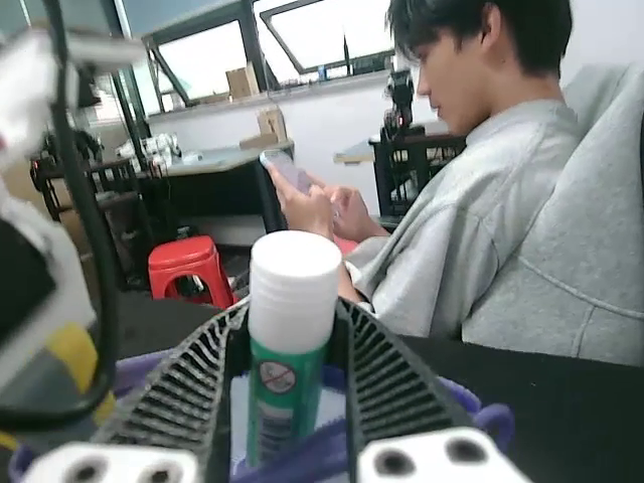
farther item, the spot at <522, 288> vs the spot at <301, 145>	spot at <301, 145>
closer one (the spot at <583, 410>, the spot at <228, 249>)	spot at <583, 410>
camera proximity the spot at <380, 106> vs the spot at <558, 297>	spot at <558, 297>
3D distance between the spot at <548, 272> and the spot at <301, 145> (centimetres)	217.0
